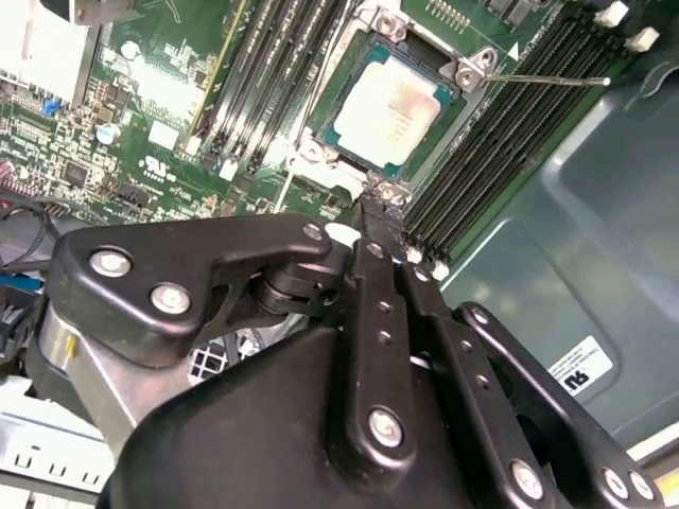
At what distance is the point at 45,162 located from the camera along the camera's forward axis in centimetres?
22.8

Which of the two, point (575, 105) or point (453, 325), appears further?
point (575, 105)

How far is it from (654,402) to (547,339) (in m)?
0.051

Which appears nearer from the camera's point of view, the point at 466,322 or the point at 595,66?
the point at 466,322

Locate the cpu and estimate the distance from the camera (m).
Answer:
(398, 98), 0.203 m

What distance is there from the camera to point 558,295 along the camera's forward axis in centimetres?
18.8

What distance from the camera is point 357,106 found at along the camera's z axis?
0.205 meters

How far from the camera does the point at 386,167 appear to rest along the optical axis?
226 mm

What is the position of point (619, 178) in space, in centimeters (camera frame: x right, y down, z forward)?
(12.7, -3.3, 18.8)

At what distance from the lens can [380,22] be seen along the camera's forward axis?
7.32 inches

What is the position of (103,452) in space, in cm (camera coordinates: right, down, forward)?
(-13.5, 11.6, 24.1)

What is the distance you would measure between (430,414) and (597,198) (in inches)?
6.42

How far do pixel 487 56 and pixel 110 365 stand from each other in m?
0.207

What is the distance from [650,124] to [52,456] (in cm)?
35.5

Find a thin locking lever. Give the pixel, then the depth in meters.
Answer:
(546, 80), 0.162 meters

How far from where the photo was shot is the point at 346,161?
0.225 m

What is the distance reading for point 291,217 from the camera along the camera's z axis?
114 millimetres

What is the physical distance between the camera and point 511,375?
0.346ft

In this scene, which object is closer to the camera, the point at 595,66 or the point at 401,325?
the point at 401,325
